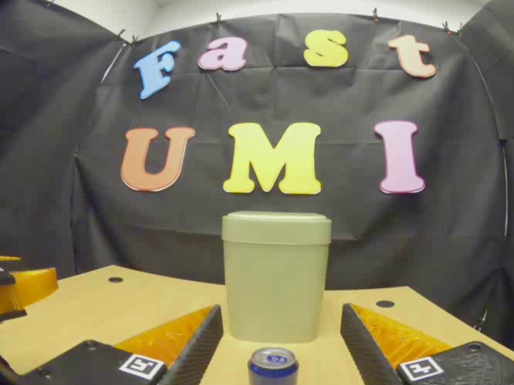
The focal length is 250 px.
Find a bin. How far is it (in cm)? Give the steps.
Pixel: (275, 278)
Endpoints: (224, 276), (325, 279)
Span in pixels = √((325 - 224)² + (279 - 276)²) = 101 px
Real span ≈ 18.7 cm
Distance = focal length × real span / span in pixels = 250 × 18.7 / 101 = 46.3 cm
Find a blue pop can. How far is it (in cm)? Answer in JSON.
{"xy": [274, 376], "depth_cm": 19.8}
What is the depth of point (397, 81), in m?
0.834
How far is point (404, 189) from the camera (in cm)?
78.8
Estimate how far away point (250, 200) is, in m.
0.885
